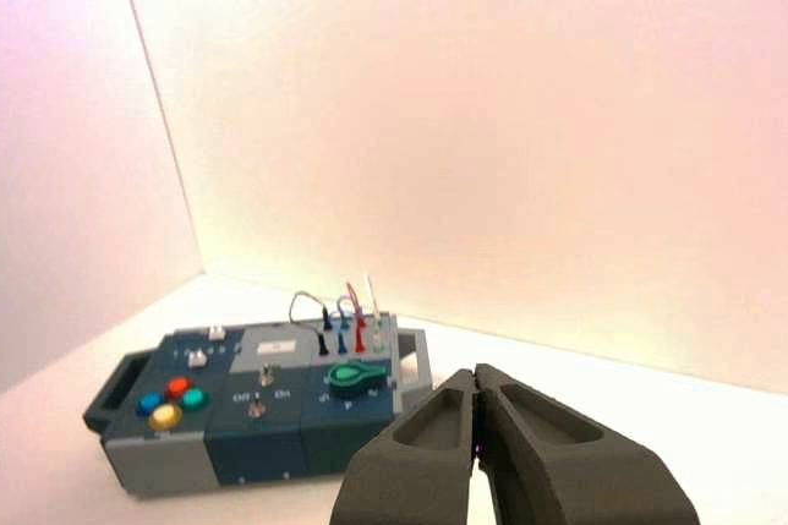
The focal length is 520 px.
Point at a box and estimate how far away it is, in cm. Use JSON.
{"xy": [252, 446], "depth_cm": 55.2}
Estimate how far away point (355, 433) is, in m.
0.561
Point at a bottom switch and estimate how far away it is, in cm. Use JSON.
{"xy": [257, 408], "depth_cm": 57.8}
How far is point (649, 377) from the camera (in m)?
0.750
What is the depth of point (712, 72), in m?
0.569
